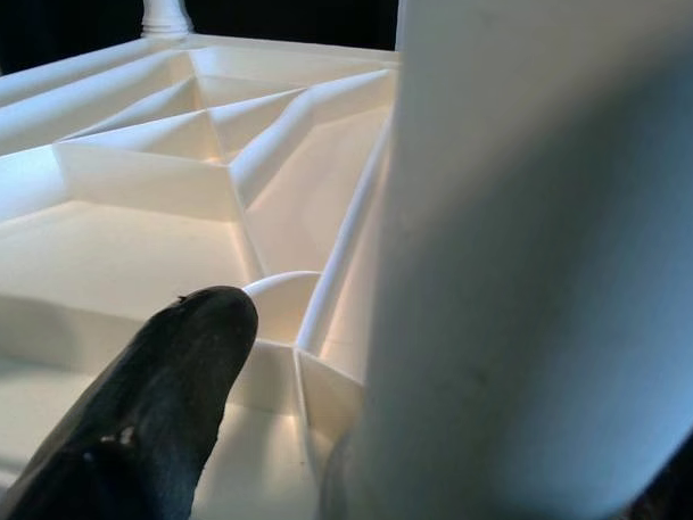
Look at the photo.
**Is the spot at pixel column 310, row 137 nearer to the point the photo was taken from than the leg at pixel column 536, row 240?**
no

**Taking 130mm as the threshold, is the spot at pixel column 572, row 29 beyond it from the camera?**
no

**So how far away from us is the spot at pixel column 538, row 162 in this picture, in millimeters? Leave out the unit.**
60

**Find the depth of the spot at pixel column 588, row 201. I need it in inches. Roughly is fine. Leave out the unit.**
2

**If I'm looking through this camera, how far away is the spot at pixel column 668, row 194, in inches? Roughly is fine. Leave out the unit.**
2

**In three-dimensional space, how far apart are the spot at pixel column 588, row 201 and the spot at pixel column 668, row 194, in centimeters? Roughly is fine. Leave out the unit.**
1

